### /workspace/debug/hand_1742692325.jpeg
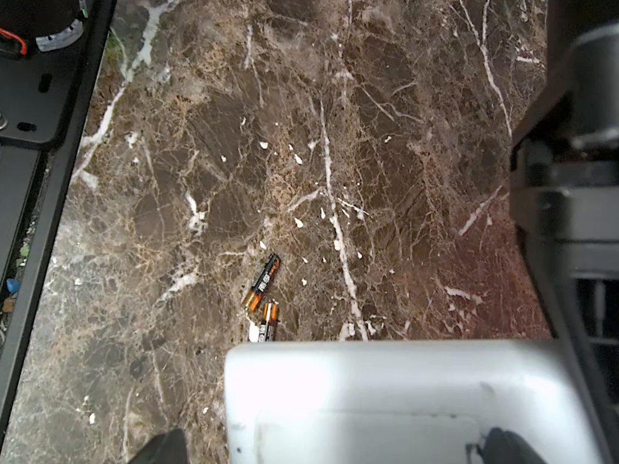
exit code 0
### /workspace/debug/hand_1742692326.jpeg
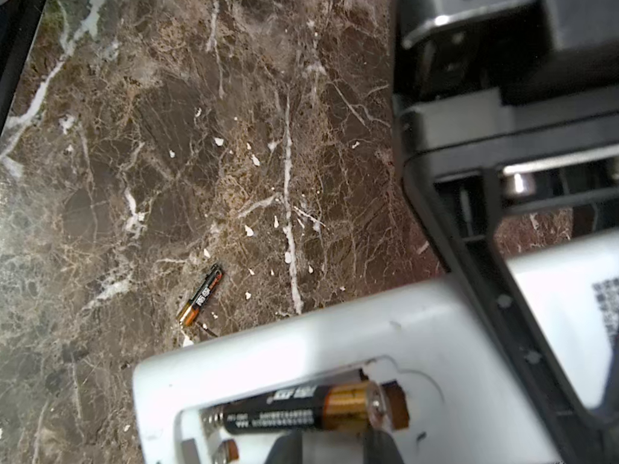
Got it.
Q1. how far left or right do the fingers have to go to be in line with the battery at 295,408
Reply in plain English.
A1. Roughly 8 mm to the left for the battery at 295,408.

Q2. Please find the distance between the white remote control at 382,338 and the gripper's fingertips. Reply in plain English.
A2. It's 29 mm.

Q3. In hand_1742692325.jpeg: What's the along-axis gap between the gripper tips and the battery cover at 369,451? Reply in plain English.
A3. That'd be 7 mm.

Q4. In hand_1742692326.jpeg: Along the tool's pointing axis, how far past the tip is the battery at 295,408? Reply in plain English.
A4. 10 mm more.

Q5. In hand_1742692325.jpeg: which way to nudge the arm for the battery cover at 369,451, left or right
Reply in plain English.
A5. Should be right.

